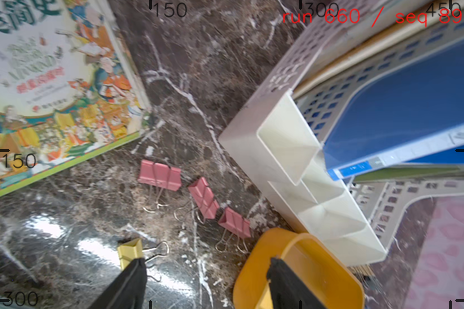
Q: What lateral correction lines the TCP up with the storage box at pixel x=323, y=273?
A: Close to 23.3 centimeters right.
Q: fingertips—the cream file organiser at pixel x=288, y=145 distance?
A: About 22.7 centimeters straight-line.
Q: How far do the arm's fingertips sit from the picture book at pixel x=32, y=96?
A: The picture book at pixel x=32, y=96 is 22.5 centimeters away.
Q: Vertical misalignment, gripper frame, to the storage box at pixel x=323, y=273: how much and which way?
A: Around 26.8 centimeters down, I think.
